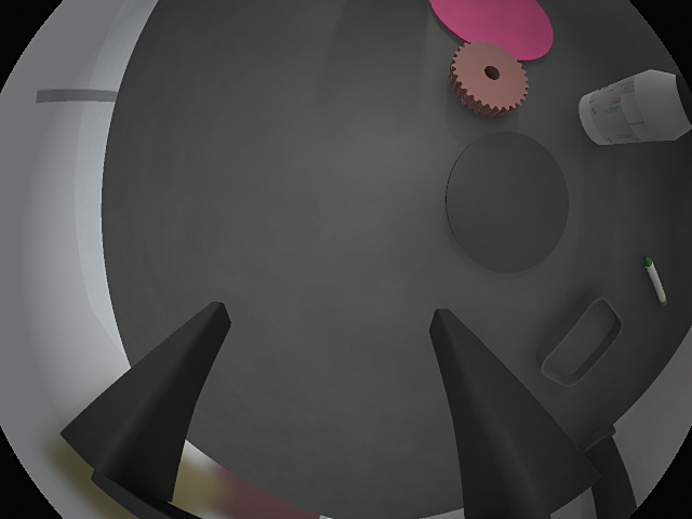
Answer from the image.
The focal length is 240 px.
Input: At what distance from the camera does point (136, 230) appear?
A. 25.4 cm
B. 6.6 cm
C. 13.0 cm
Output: A.
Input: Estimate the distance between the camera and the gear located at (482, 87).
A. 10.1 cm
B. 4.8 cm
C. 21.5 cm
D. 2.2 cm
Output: A.
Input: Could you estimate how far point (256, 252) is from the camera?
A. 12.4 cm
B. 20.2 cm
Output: B.
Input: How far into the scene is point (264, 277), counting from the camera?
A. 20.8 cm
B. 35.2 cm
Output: A.
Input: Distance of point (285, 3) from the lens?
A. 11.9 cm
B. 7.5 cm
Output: A.
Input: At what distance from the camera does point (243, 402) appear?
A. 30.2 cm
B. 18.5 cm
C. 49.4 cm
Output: A.
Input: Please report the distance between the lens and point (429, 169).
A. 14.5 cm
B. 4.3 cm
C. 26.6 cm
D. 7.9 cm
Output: A.
